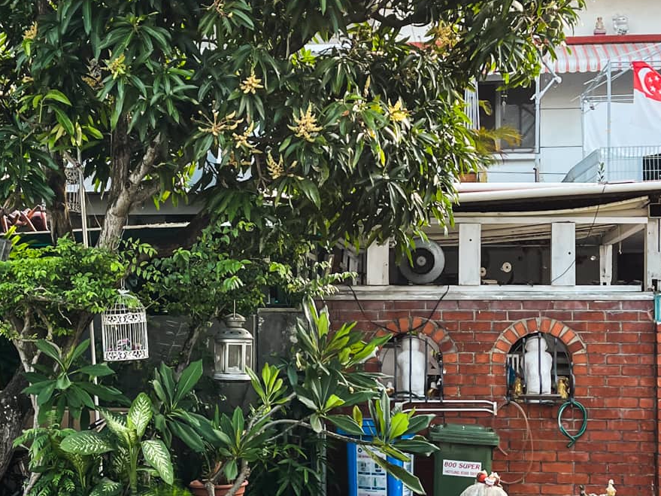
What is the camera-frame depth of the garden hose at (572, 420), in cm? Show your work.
Edges: (572, 396), (572, 444)
True span parallel to the image plane ≈ 36.1 cm
Apparent span = 444 − 396 = 48 px
Focal length ≈ 1100 px
Depth = focal length × true span ÷ apparent span = 1100 × 36.1 ÷ 48 = 827.3 cm
